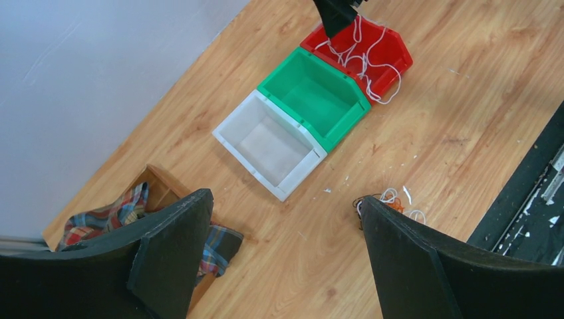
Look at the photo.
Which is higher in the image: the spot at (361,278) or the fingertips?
the fingertips
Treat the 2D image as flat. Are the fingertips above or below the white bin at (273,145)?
below
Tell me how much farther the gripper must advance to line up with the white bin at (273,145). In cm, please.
32.1
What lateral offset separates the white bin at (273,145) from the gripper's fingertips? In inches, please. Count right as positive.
-1.3
